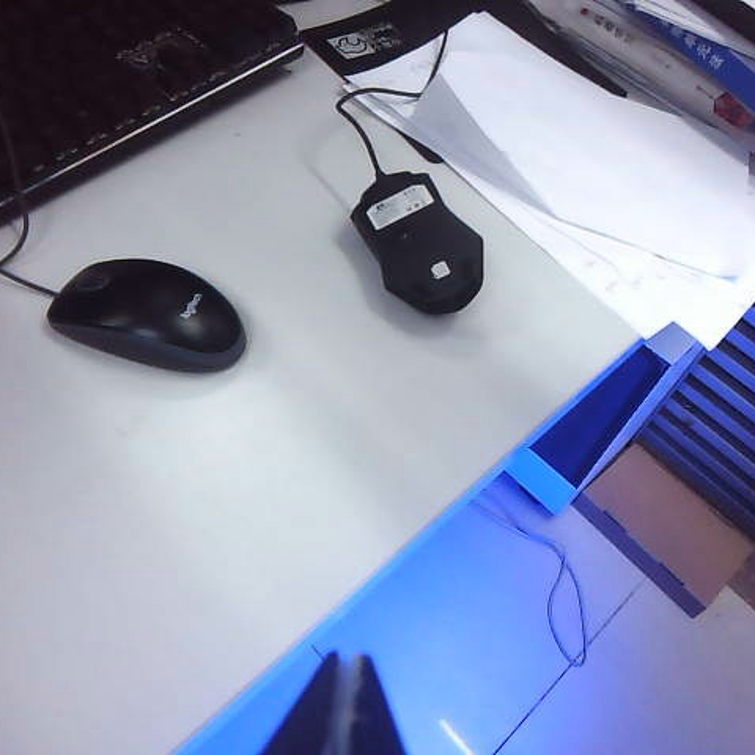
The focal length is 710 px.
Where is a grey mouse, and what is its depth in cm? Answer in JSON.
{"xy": [147, 313], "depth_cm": 39.9}
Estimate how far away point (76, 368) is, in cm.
40.7
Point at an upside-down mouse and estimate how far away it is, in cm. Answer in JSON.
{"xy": [419, 239], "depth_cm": 46.8}
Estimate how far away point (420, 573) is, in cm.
118.3
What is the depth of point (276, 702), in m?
1.02
